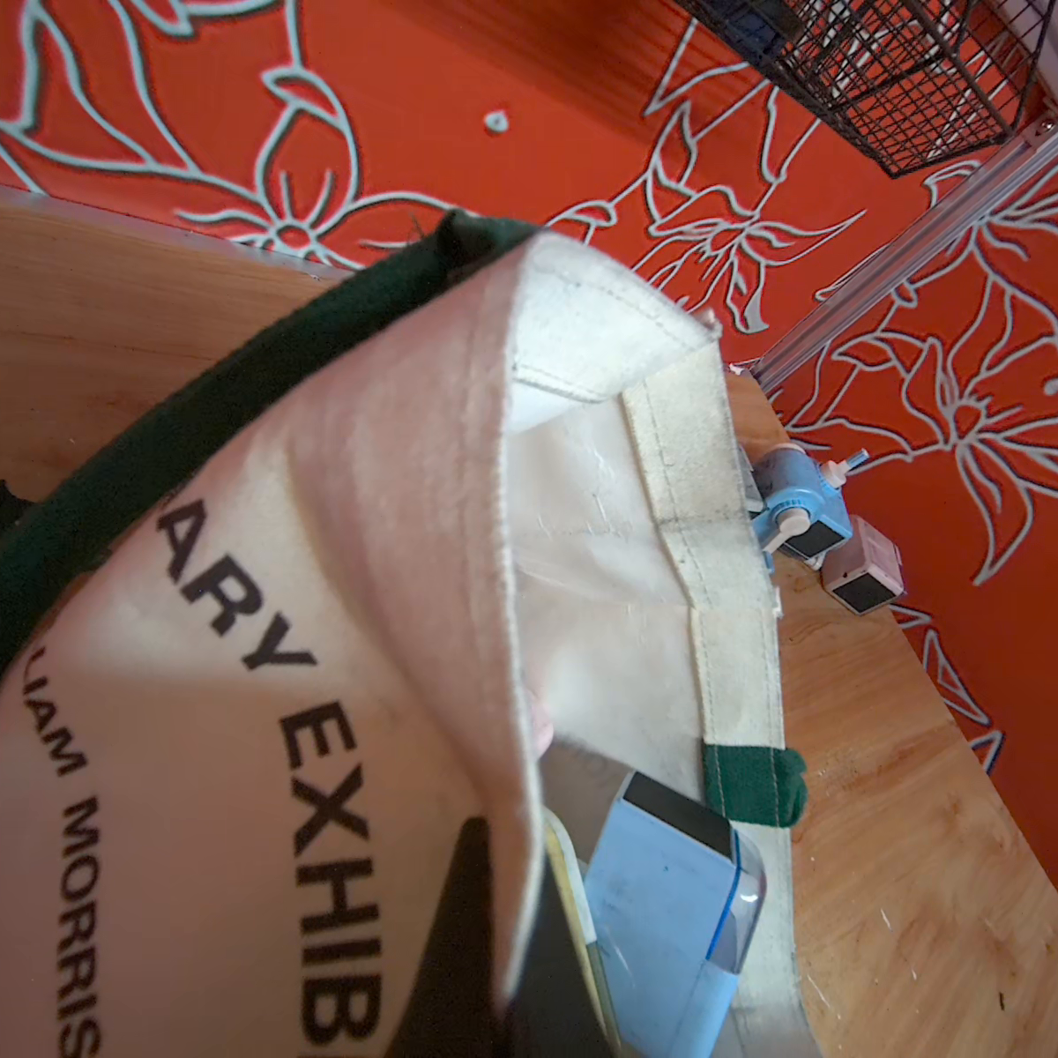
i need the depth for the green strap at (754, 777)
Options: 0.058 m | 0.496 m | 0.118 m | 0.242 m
0.242 m
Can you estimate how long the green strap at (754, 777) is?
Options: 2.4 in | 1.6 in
1.6 in
